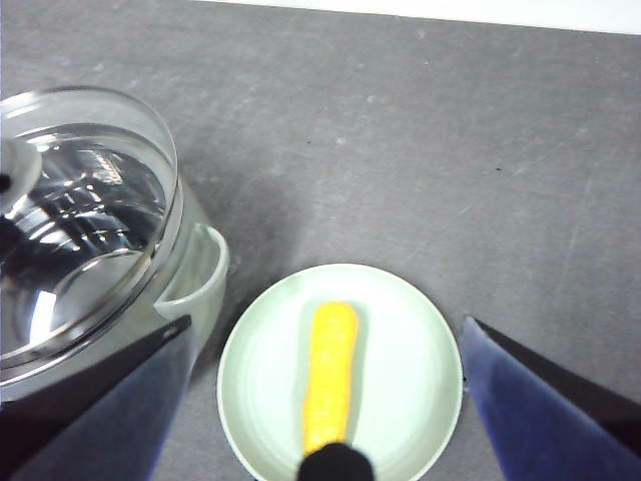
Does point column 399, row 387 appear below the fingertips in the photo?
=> yes
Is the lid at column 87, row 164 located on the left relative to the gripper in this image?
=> yes
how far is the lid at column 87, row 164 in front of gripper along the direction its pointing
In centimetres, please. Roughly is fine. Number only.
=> 30
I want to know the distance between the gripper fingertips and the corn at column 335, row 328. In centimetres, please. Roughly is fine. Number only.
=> 25
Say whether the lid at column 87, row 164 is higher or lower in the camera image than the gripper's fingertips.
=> higher
